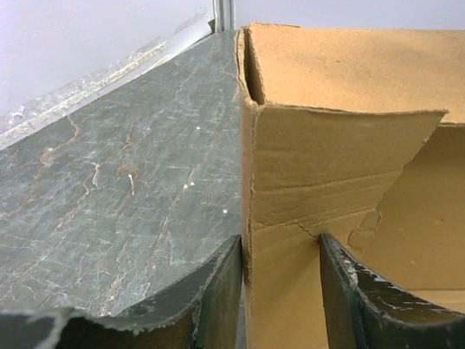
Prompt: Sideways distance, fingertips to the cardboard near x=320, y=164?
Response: right by 0.6 in

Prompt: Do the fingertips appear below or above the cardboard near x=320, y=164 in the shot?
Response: below

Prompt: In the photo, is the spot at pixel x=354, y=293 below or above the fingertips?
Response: below

